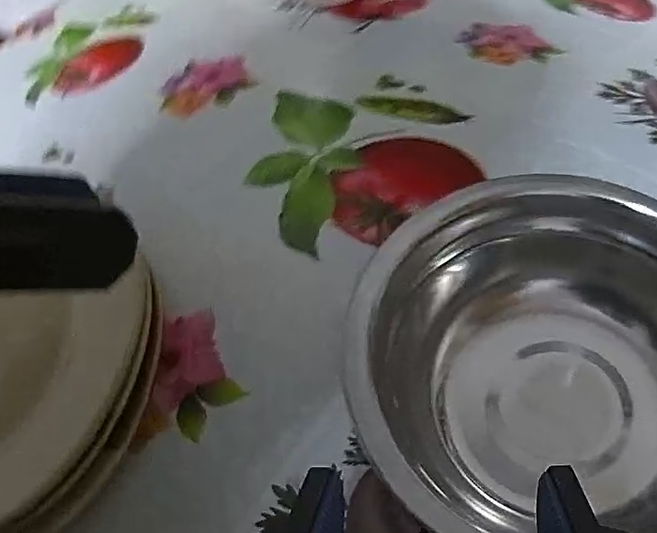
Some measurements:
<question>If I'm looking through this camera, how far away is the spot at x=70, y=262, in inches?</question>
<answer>Approx. 4.5 in</answer>
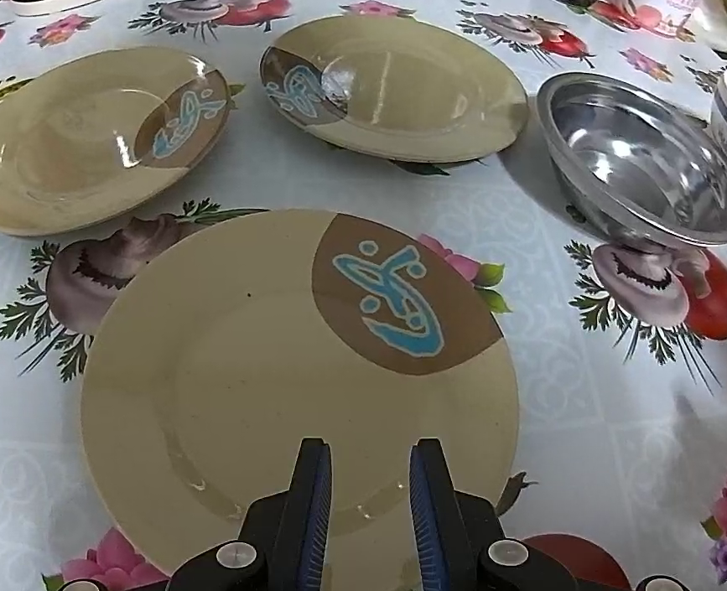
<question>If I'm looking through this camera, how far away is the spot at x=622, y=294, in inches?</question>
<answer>Approx. 8.7 in</answer>
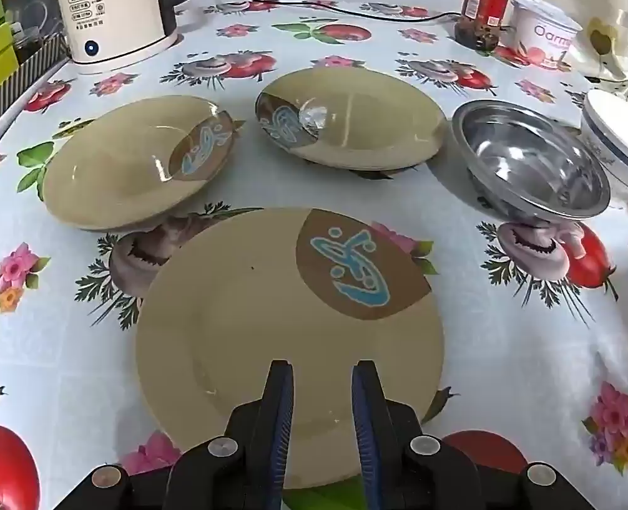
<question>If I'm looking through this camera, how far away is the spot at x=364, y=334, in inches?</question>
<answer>Approx. 7.3 in</answer>
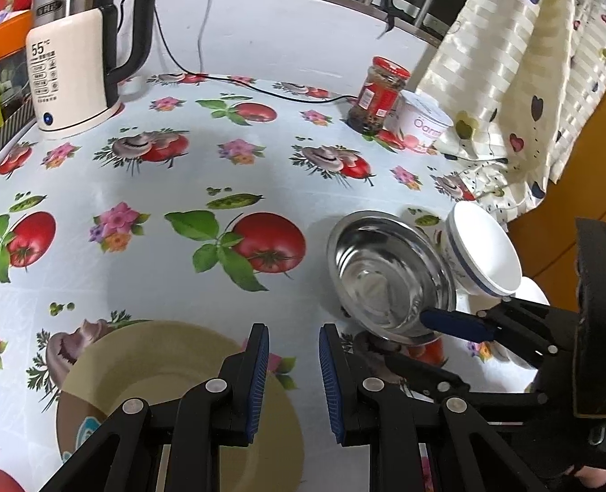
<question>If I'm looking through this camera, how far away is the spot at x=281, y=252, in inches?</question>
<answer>Approx. 9.6 in</answer>
